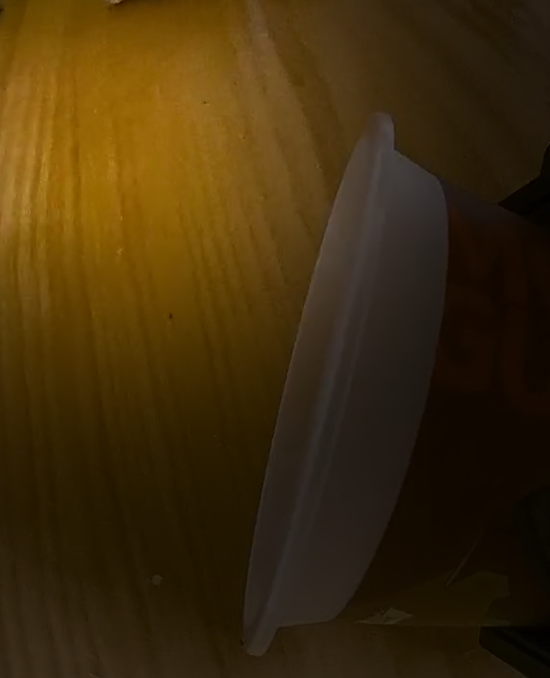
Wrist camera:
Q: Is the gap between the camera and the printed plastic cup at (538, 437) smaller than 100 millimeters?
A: yes
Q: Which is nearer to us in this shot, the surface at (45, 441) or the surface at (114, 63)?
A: The surface at (45, 441), it seems.
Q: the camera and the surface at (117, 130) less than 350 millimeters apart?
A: yes
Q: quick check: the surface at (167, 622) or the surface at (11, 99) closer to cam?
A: The nearer one is the surface at (167, 622).
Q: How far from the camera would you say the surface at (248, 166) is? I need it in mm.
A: The surface at (248, 166) sits about 248 millimeters away.
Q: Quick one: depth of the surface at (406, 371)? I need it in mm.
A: I'd estimate 62 millimeters.
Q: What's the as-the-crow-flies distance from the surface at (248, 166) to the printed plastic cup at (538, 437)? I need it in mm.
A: I'd say 208 millimeters.
